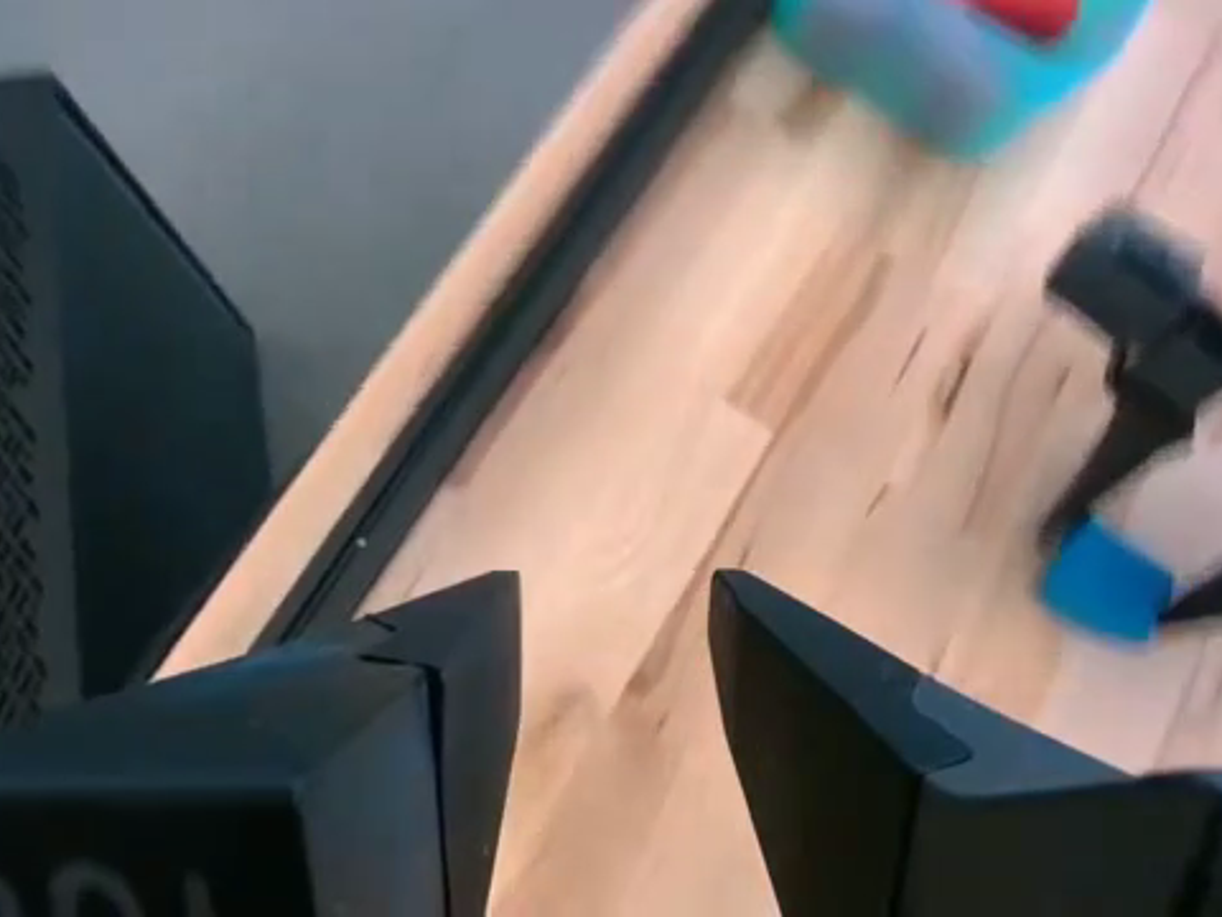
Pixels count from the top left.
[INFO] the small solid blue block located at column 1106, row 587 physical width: 0.040 meters
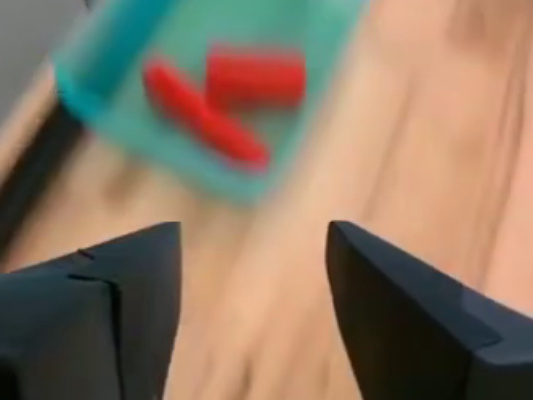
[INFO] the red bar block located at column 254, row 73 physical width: 0.035 meters
